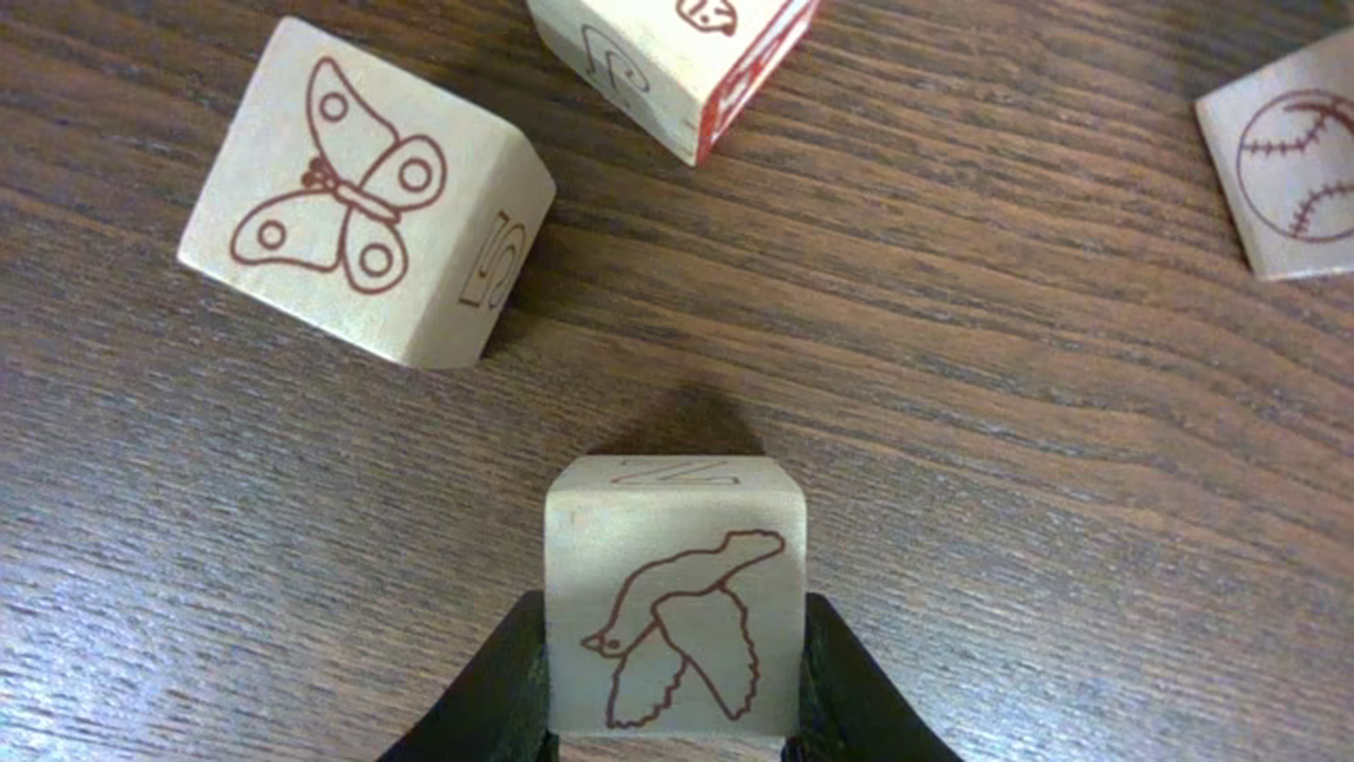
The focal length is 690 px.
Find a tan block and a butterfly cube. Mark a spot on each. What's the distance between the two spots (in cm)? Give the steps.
Tan block: pixel (1276, 119), depth ≈ 9.6 cm
Butterfly cube: pixel (377, 191), depth ≈ 7.7 cm
Offset across the image ≈ 12.0 cm
Depth offset = 9.6 - 7.7 = 1.9 cm
Straight-line distance = √(offset across the image² + depth offset²) = √(12.0² + 1.9²) = 12.1 cm
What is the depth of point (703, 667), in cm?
8.3
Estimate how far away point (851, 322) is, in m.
0.11
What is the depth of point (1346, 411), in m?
0.11
